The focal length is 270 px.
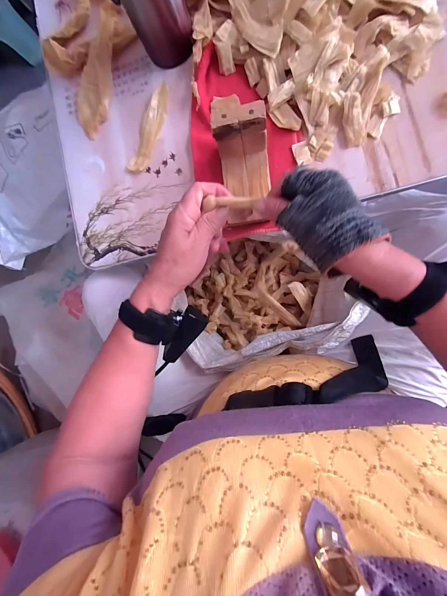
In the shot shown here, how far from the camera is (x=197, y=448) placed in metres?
0.20

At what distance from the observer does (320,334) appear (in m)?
0.40

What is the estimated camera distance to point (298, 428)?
205 mm

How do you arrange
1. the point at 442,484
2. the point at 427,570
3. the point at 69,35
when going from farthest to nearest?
the point at 69,35 > the point at 442,484 > the point at 427,570

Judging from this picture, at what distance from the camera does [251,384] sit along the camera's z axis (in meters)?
0.30

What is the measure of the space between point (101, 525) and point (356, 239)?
302 millimetres

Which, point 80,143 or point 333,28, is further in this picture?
point 80,143

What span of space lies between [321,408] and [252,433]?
63 millimetres

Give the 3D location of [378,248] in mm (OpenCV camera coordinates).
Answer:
(133, -43, 230)

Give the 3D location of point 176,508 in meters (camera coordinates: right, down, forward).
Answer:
(-0.029, 0.132, 0.169)

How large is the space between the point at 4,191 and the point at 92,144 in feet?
1.47

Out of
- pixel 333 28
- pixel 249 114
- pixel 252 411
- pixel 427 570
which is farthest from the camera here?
pixel 333 28

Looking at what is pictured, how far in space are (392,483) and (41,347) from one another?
2.528 ft

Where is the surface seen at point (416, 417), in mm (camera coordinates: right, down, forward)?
(141, 87, 196)

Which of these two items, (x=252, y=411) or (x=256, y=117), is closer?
(x=252, y=411)

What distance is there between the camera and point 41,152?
24.95 inches

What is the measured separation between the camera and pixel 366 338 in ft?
1.32

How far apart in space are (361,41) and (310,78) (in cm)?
8.6

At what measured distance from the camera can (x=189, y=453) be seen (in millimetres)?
198

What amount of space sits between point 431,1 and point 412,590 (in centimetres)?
54.3

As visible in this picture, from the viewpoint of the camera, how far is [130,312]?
0.924 feet

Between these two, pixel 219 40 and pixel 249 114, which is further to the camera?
pixel 219 40

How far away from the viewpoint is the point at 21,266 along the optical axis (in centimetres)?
78.1
